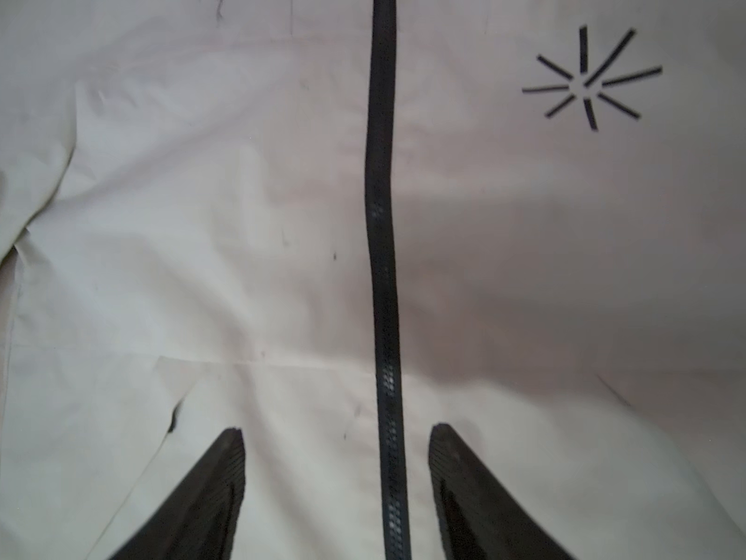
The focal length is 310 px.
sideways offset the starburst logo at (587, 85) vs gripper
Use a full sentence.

Seen from the wrist camera, the starburst logo at (587, 85) is offset from the fingertips by 12.1 centimetres to the right.

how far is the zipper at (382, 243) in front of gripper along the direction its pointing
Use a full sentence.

To be level with the zipper at (382, 243), the gripper must still advance 9.5 centimetres.

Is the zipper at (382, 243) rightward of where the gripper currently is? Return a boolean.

true

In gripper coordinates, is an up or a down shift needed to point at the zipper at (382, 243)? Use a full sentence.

To aim directly at the zipper at (382, 243), the end effector must shift, in its own frame, up.

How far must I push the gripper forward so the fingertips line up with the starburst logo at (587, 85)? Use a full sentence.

In the gripper's forward direction, the gap from the tips to the starburst logo at (587, 85) measures 10.9 centimetres.

